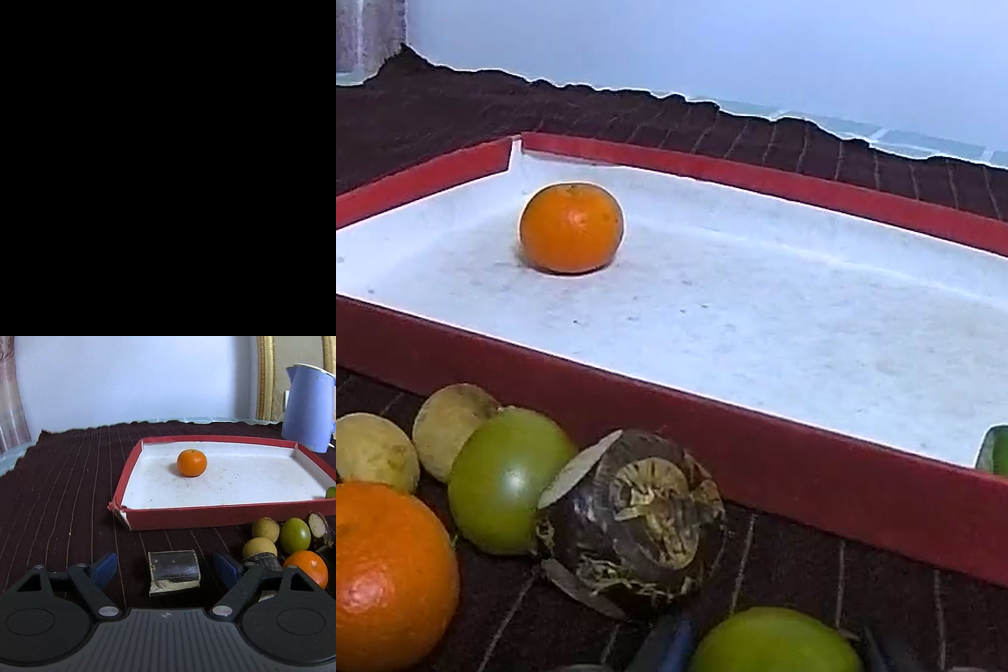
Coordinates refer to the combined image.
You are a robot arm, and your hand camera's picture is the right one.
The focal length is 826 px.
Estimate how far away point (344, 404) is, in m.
0.231
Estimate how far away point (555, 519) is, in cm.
16.3
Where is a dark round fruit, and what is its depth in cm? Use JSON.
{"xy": [633, 537], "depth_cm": 16.1}
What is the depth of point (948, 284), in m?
0.342
